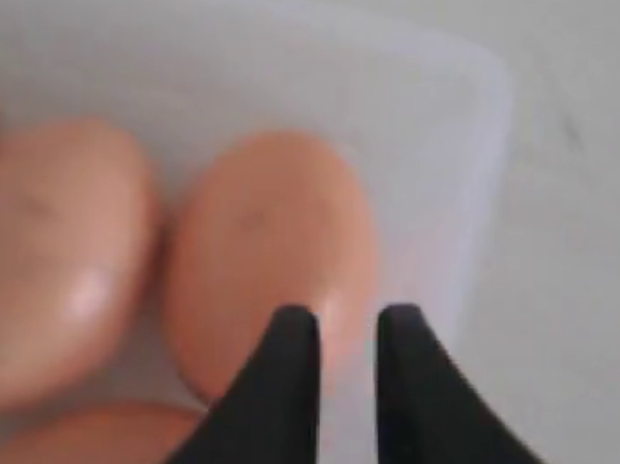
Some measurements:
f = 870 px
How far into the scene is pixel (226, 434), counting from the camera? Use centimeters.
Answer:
8.8 cm
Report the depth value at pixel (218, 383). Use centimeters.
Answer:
15.7 cm
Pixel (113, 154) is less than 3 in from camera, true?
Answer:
no
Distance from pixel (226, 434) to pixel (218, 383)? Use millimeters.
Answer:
70 mm
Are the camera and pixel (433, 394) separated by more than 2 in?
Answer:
yes
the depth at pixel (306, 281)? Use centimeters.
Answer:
15.4 cm
